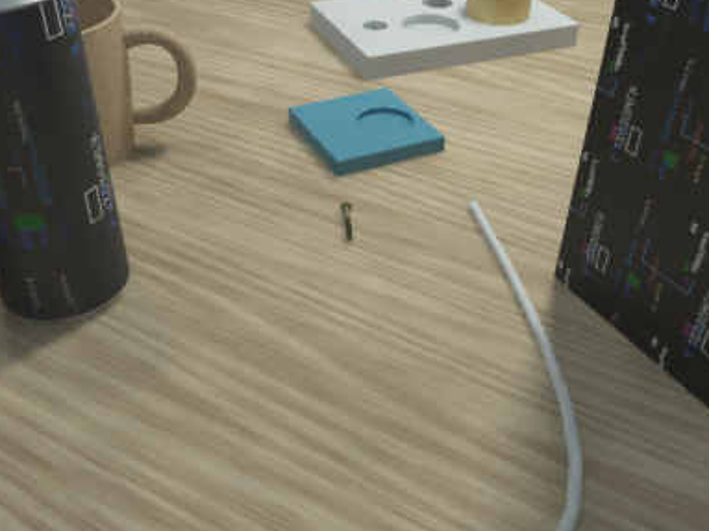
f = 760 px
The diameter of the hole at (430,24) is 42 mm.
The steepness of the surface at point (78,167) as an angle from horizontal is 90°.
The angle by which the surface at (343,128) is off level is 0°.
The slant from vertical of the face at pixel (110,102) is 4°.
